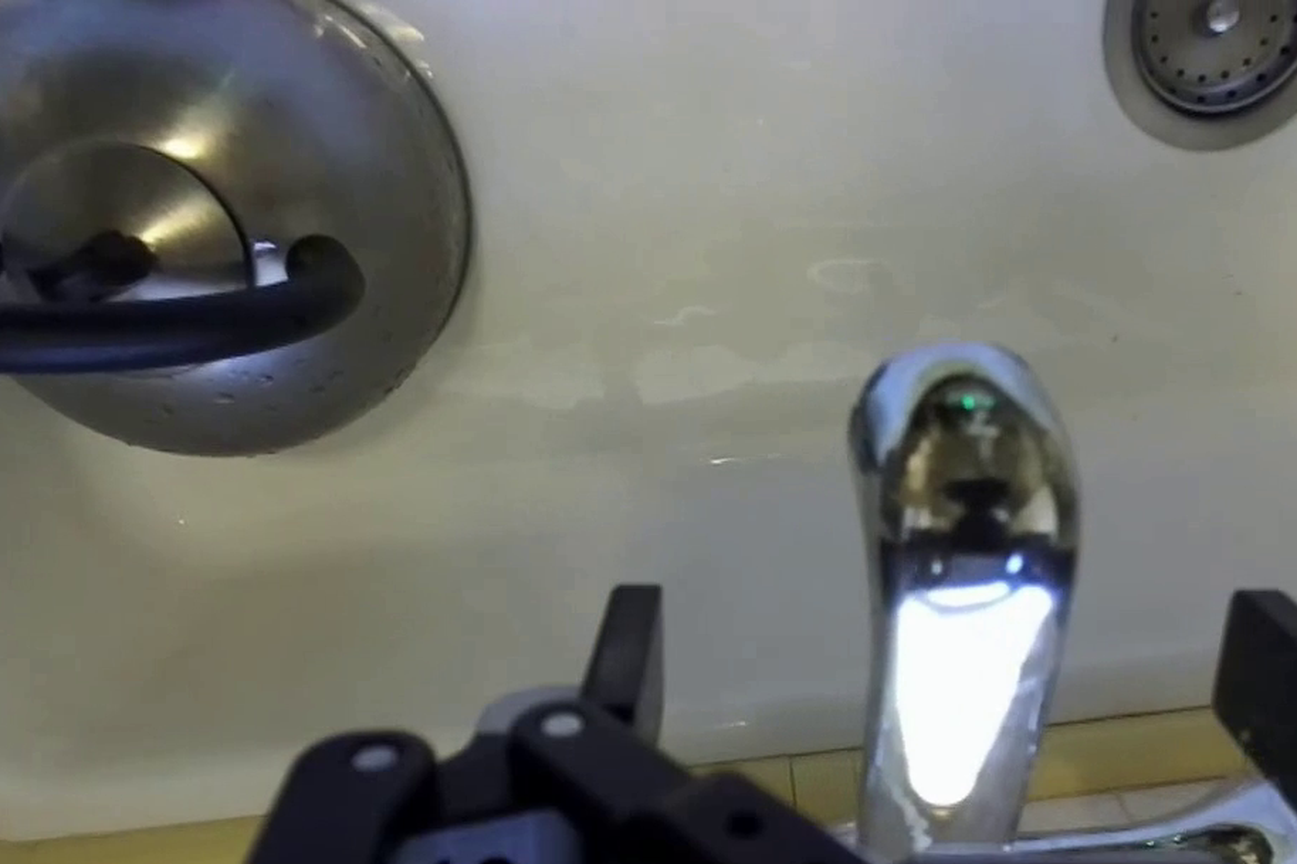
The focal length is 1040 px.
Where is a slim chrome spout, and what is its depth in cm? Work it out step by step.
Position in the image: (961, 596)
Edges: (871, 603), (1070, 599)
Size in pixels = sqrt((1070 - 871)**2 + (603 - 599)**2) = 199 px
Real size ~ 2.7 cm
Depth = focal length * real size / size in pixels = 1040 * 2.7 / 199 = 14.1 cm
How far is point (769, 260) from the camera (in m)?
0.487
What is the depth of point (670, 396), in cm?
51.2
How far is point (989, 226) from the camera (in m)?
0.486
